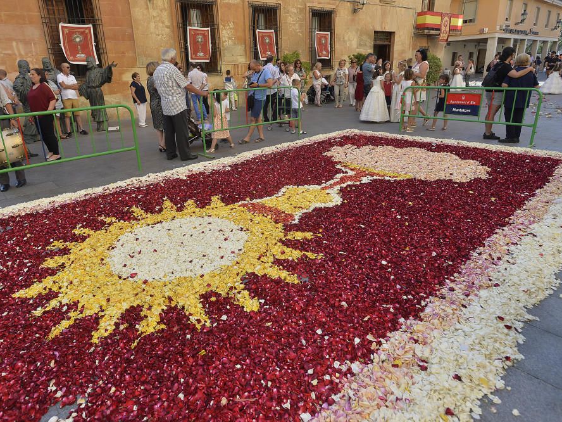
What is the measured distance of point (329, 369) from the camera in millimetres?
2300

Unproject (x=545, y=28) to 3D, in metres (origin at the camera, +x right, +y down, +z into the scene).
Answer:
(30.57, -21.01, 44.65)

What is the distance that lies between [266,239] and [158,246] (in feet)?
3.70

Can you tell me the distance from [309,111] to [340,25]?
24.2 ft

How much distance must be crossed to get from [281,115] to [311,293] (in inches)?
366

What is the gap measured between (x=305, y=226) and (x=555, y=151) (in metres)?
5.84

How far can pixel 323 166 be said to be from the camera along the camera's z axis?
6.75 metres

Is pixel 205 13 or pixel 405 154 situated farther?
pixel 205 13

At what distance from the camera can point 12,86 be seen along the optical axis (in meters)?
9.16

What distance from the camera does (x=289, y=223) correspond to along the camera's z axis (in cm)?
445

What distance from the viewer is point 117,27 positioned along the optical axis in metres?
12.6

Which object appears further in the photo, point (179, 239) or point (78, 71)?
point (78, 71)

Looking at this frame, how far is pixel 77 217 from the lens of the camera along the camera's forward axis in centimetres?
467

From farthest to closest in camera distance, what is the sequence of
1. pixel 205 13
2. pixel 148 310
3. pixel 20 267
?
pixel 205 13
pixel 20 267
pixel 148 310

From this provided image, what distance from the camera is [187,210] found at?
487cm

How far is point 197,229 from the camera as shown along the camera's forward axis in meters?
4.27

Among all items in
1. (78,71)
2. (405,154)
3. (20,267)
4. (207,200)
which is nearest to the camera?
(20,267)

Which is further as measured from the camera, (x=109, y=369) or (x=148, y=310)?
(x=148, y=310)

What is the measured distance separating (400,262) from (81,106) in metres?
12.2

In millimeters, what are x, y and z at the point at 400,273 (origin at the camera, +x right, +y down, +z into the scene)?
(1030, 537, 3289)

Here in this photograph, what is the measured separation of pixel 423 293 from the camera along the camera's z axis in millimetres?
3022

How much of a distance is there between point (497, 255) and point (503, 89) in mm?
5593

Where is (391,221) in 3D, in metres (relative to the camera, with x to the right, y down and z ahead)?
(1.25, 0.12, 4.34)
